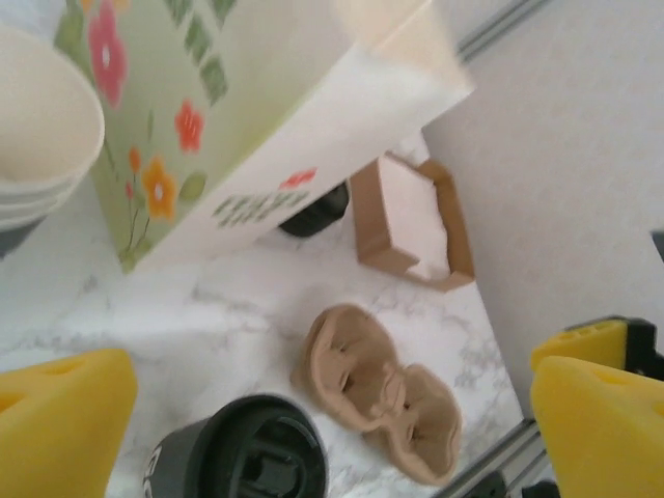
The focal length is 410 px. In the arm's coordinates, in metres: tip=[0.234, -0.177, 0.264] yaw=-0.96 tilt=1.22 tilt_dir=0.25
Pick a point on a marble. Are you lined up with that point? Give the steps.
Marble: at (213, 331)
Spot straight below the gripper: (57, 448)
Gap right in the image ≈ 0.090 m
Gap up in the image ≈ 0.101 m
Image right, in the arm's axes = (cos(yaw), sin(yaw)) = (cos(-0.96), sin(-0.96)) = (0.574, -0.819)
Image up, in the arm's axes = (-sin(yaw), cos(yaw)) = (0.819, 0.574)
Move = gap right × image right + gap up × image up = 0.090 × (0.574, -0.819) + 0.101 × (0.819, 0.574) = (0.134, -0.016) m
Target = tip + move = (0.234, -0.177) + (0.134, -0.016) = (0.368, -0.193) m
Length of the move = √(0.134² + (-0.016)²) = 0.135 m
Lined up (within 0.02 m)? 0.135 ≥ 0.02, so no
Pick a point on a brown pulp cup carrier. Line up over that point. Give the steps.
Brown pulp cup carrier: at (411, 425)
Spot straight below the gripper: (57, 448)
Gap right in the image ≈ 0.326 m
Gap up in the image ≈ 0.046 m
Image right, in the arm's axes = (cos(yaw), sin(yaw)) = (cos(-0.96), sin(-0.96)) = (0.574, -0.819)
Image up, in the arm's axes = (-sin(yaw), cos(yaw)) = (0.819, 0.574)
Move = gap right × image right + gap up × image up = 0.326 × (0.574, -0.819) + 0.046 × (0.819, 0.574) = (0.225, -0.241) m
Target = tip + move = (0.234, -0.177) + (0.225, -0.241) = (0.459, -0.418) m
Length of the move = √(0.225² + (-0.241)²) = 0.330 m
Lined up before the move (within 0.02 m)? 0.330 ≥ 0.02, so no
